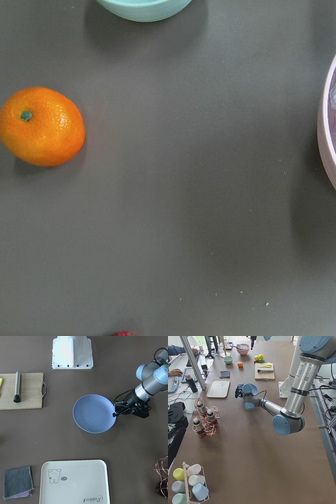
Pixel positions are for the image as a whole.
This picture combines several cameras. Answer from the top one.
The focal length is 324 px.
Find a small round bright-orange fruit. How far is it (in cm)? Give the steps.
Pixel: (41, 126)
Opposite edges: (20, 158), (63, 95)
Size in the image = √((63 − 20)² + (158 − 95)²) = 76 px
True size ≈ 6.8 cm
Depth = focal length × true size ÷ size in the image = 324 × 6.8 ÷ 76 = 29.0 cm
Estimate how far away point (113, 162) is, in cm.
32.4
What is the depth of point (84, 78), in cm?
34.4
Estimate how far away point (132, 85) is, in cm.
34.0
